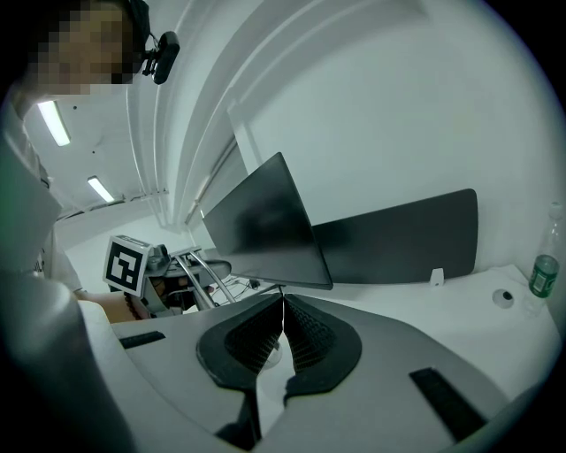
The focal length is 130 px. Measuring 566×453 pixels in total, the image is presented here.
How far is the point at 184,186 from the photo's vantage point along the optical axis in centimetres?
166.7

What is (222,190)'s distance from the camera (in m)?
1.321

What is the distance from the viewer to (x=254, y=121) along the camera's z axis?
21.33 inches

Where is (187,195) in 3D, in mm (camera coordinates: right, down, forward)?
(-1461, -458, 1757)

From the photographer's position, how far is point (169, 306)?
5.73 inches

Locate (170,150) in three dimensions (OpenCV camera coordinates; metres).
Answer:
(-1.354, -0.897, 1.181)

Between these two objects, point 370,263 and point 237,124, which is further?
point 237,124

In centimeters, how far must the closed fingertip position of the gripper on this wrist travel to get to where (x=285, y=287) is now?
52.8

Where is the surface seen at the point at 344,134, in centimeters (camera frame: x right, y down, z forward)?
(18.8, -28.7, 34.9)

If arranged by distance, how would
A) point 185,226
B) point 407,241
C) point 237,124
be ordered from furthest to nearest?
point 185,226 → point 237,124 → point 407,241

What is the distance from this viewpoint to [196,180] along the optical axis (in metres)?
1.422

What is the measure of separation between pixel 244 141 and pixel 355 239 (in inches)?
25.81

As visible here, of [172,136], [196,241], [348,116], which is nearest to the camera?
[348,116]

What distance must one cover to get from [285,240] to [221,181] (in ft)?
4.049

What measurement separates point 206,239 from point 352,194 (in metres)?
2.519

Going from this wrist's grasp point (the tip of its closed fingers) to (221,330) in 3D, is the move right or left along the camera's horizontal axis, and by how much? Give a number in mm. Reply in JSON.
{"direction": "left", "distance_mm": 22}

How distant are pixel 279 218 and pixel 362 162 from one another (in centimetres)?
30.1

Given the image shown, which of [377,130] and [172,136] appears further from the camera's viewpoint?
[172,136]

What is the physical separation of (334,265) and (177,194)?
241.6 centimetres

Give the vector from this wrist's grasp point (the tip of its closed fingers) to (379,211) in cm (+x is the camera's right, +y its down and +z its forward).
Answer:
(25.7, -9.2, 19.8)

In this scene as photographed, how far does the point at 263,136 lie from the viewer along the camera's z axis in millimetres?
542

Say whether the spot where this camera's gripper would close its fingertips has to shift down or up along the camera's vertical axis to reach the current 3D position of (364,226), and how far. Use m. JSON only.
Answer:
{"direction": "up", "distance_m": 0.053}

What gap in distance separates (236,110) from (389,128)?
2.330 feet

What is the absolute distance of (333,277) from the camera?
464mm

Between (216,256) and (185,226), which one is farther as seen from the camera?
(185,226)

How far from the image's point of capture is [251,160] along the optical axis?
59.9 centimetres

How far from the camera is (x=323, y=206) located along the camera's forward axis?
47.8cm
